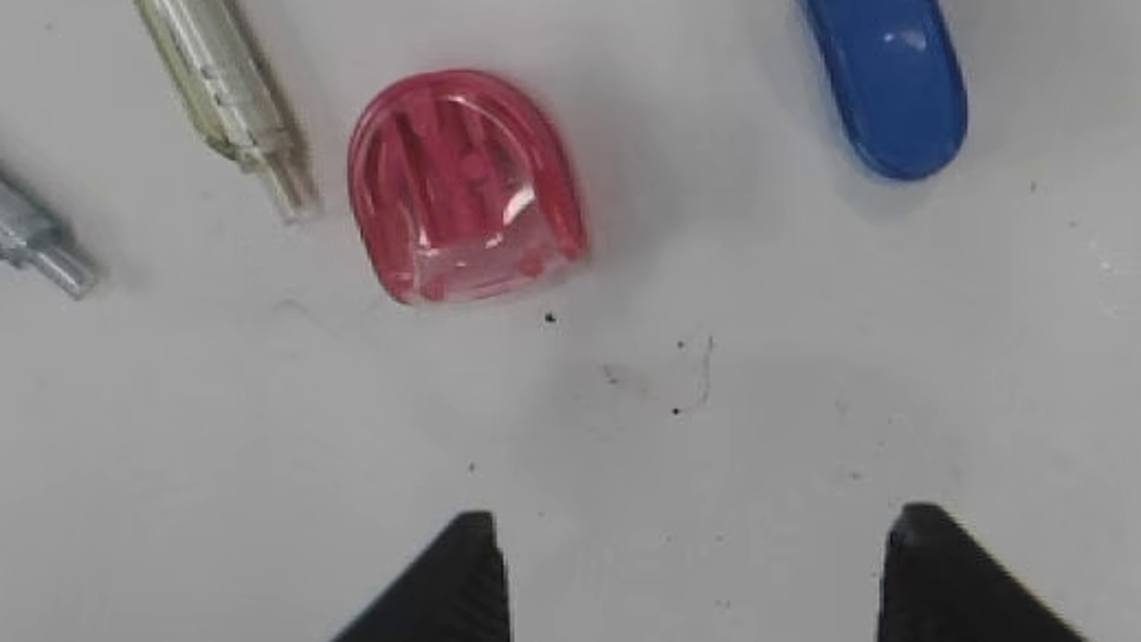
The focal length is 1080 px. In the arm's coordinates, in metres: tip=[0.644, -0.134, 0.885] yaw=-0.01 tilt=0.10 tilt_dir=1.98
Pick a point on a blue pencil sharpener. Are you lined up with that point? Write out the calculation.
Blue pencil sharpener: at (880, 45)
Going straight down, the gripper lands at: (699, 289)
Offset right in the picture ≈ 0.027 m
Offset up in the picture ≈ 0.048 m
Picture right, in the arm's axes = (cos(yaw), sin(yaw)) = (cos(-0.01), sin(-0.01)) = (1.000, -0.010)
Picture up, in the arm's axes = (-sin(yaw), cos(yaw)) = (0.010, 1.000)
Move = offset right · picture right + offset up · picture up = 0.027 · (1.000, -0.010) + 0.048 · (0.010, 1.000) = (0.027, 0.048) m
New position = tip + move = (0.644, -0.134) + (0.027, 0.048) = (0.671, -0.086) m
Distance to move = √(0.027² + 0.048²) = 0.055 m
Lined up (within 0.02 m)? 0.055 ≥ 0.02, so no
